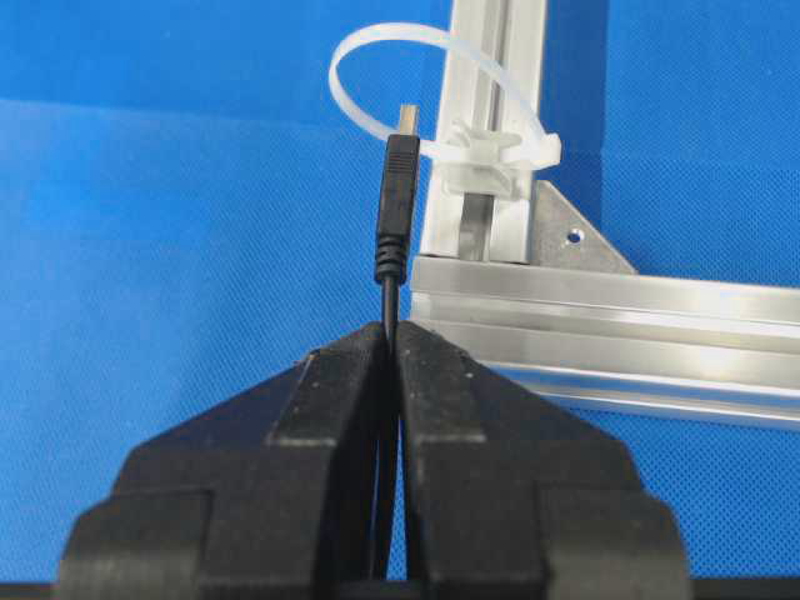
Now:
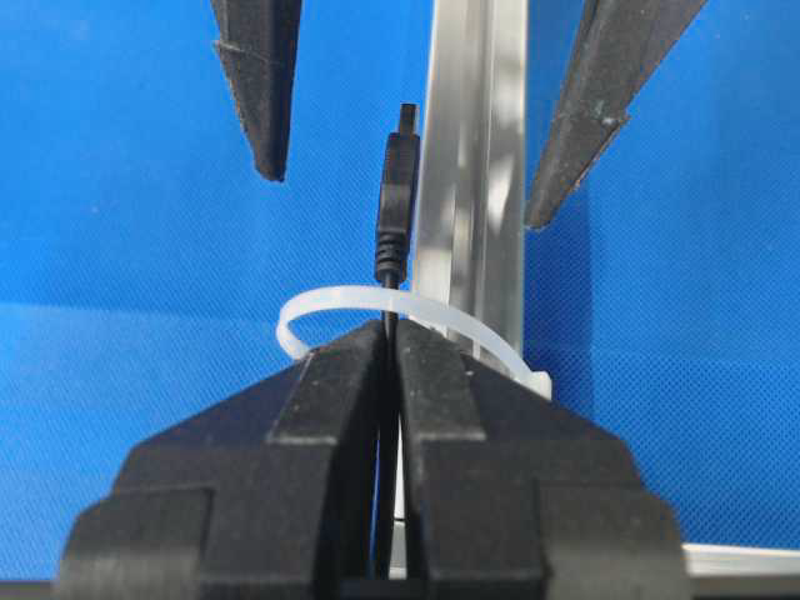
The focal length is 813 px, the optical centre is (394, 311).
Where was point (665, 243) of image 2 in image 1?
[673, 67]
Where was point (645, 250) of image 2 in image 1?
[655, 73]
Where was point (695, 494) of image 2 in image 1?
[688, 268]
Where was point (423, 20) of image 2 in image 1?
out of view
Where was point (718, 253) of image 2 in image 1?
[721, 76]
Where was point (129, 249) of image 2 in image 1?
[195, 69]
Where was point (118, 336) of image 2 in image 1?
[185, 139]
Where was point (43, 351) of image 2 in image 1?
[120, 150]
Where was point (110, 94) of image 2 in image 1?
out of view
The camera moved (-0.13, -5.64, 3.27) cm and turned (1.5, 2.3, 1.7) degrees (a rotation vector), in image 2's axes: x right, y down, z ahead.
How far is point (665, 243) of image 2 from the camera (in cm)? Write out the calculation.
In image 1: (673, 67)
Lens distortion: small
Corrected for the turn = (673, 67) rotated by (-1.5, -2.3, -1.7) degrees = (628, 85)
Disparity in y = 85 - 243 = -158 px
Pixels from centre = 85 - 311 = -226 px
Depth = (focal length * move down - pixels from centre * move ahead) / disparity = (813 * (-5.64) - (-226) * 3.27) / (-158) = (-4585.32 - (-739.02)) / (-158) = -3846.3 / (-158) = 24.3 cm
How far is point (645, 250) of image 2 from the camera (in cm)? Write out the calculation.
In image 1: (655, 73)
Lens distortion: small
Corrected for the turn = (655, 73) rotated by (-1.5, -2.3, -1.7) degrees = (611, 92)
Disparity in y = 92 - 250 = -158 px
Pixels from centre = 92 - 311 = -219 px
Depth = (focal length * move down - pixels from centre * move ahead) / disparity = (813 * (-5.64) - (-219) * 3.27) / (-158) = (-4585.32 - (-716.13)) / (-158) = -3869.19 / (-158) = 24.5 cm
